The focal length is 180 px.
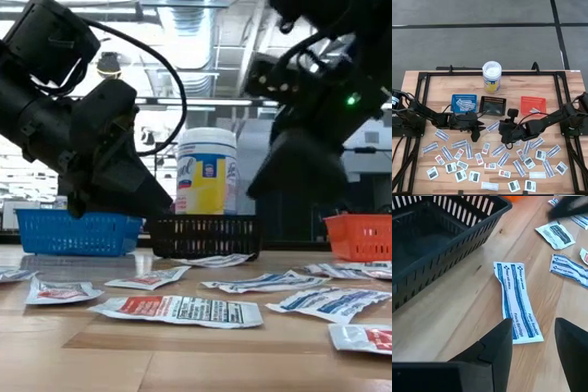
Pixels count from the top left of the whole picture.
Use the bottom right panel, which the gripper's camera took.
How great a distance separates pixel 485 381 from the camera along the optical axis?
5.1 centimetres

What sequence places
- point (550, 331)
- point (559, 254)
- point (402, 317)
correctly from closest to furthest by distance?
point (402, 317) → point (550, 331) → point (559, 254)

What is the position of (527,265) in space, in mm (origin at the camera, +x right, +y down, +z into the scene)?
(47, -36, 221)

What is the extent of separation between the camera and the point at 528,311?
182 mm

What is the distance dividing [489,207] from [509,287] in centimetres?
8.9

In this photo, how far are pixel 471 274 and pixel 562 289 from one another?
110 mm

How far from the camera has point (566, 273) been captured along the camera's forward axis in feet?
0.749

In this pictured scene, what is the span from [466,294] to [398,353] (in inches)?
2.85

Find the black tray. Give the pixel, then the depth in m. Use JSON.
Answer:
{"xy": [412, 244], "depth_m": 0.198}

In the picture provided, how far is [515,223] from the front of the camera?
0.265 meters

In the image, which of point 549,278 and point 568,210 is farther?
point 549,278

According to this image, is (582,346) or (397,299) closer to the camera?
(582,346)

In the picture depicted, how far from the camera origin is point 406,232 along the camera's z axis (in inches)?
8.08

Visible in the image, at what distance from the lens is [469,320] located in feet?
0.537

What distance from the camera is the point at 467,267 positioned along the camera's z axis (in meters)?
0.197

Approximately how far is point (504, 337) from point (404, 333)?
0.099m

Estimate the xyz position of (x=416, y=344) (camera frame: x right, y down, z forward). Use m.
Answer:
(-0.055, 0.038, 0.145)

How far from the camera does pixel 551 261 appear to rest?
0.235m
